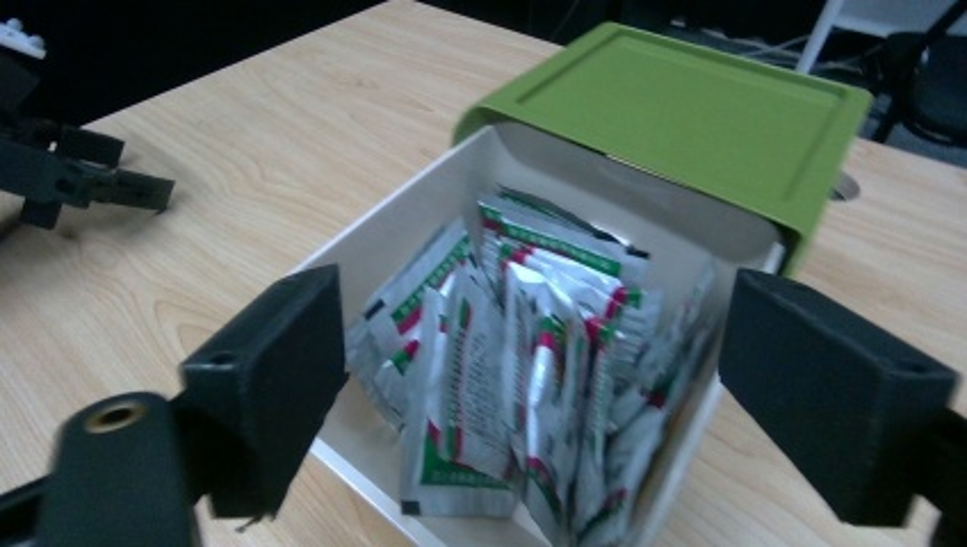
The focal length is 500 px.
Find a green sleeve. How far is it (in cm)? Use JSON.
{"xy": [685, 108], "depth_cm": 22.0}
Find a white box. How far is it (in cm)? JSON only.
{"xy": [375, 233], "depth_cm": 19.2}
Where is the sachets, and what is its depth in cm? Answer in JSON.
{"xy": [525, 365], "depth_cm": 19.0}
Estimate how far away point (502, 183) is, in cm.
24.2
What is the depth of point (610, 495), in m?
0.17
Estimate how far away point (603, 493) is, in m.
0.17
